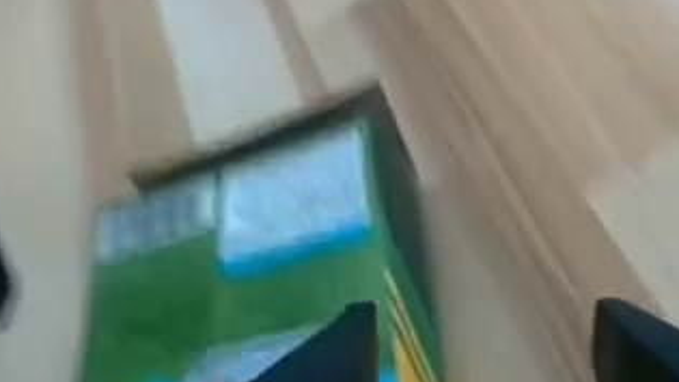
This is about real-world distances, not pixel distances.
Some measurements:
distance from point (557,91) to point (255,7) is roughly 112 mm
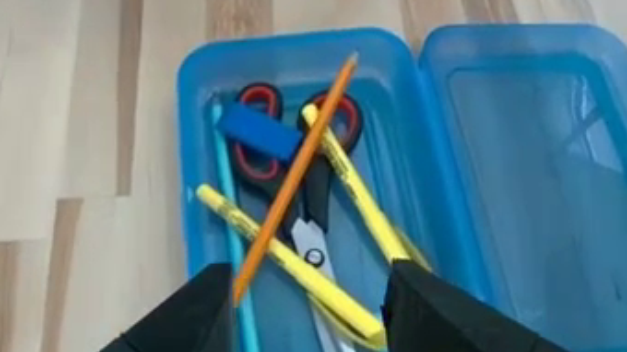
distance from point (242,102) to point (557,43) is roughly 207 mm
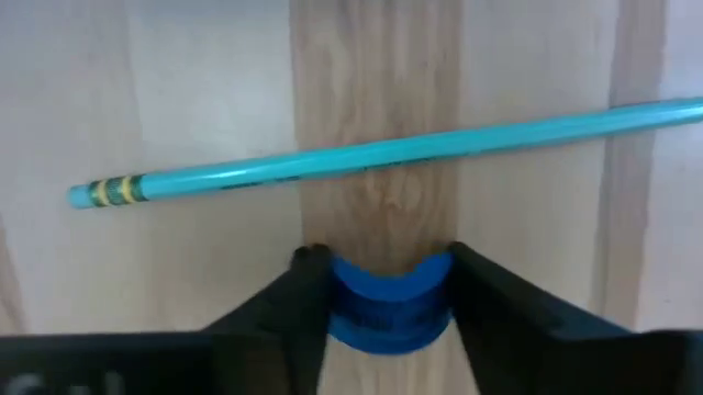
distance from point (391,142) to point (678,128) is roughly 75 mm
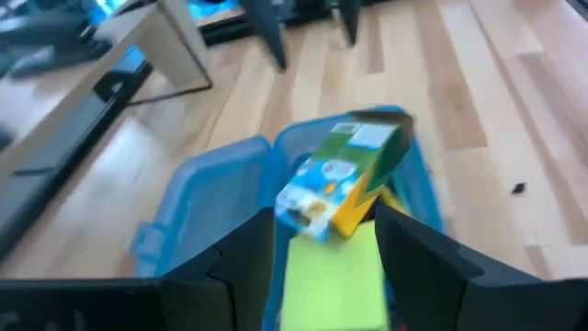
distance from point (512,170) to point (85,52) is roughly 453 mm
